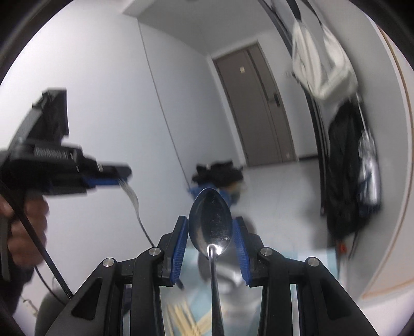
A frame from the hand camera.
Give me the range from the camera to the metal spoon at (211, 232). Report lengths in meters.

approximately 0.116 m

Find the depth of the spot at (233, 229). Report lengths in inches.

approximately 4.6 in

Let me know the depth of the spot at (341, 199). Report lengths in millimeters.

approximately 374 mm

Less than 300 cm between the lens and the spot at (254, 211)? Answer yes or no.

yes

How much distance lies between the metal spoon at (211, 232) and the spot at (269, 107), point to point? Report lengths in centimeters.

approximately 249.4 cm

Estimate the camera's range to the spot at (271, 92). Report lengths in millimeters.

approximately 2022 mm

